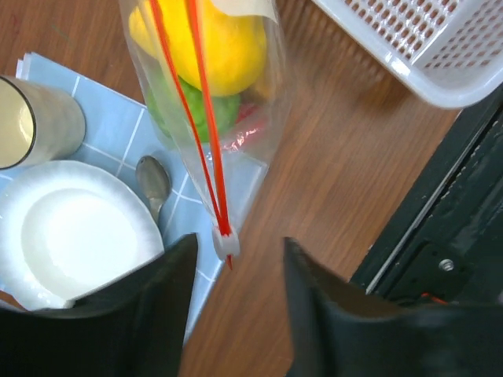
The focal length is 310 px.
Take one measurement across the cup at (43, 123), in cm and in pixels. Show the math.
Physical size ~ 7.9 cm
Edges: (43, 85), (43, 162)
Size in the image = 162 - 85 = 77 px
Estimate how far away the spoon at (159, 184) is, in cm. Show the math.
Physical size ~ 3.5 cm
Edges: (142, 193), (169, 180)
Size in the image = sqrt((169 - 142)**2 + (193 - 180)**2) = 30 px
Depth = focal length * physical size / size in the image = 310 * 3.5 / 30 = 36.2 cm
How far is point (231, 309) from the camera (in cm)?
39.8
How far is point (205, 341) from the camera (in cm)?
40.9
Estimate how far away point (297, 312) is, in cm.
10.1
